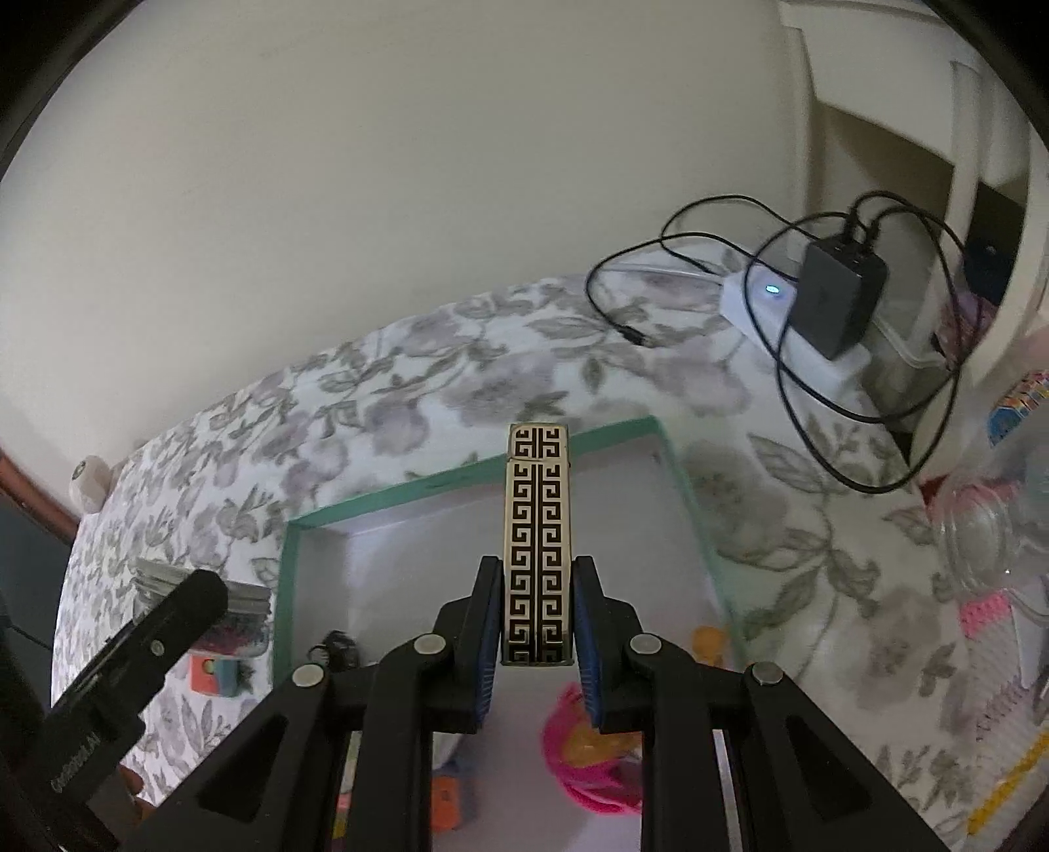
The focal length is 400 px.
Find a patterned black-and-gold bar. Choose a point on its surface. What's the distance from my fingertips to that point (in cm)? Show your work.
Where the fingertips would meet: pixel (535, 572), depth ≈ 12.9 cm
Patterned black-and-gold bar: pixel (537, 539), depth ≈ 12.0 cm
Ahead = object depth − fingertip depth = 12.0 − 12.9 = -0.9 cm
Right of the fingertips ≈ 0.1 cm
Down from the fingertips ≈ -1.3 cm
Straight-line distance = √(ahead² + right² + down²) = √((-0.9)² + 0.1² + (-1.3)²) = 1.6 cm
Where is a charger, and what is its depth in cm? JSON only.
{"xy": [843, 276], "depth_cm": 14.8}
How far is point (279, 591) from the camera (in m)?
0.20
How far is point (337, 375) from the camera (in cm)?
35.4
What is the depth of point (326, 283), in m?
0.36
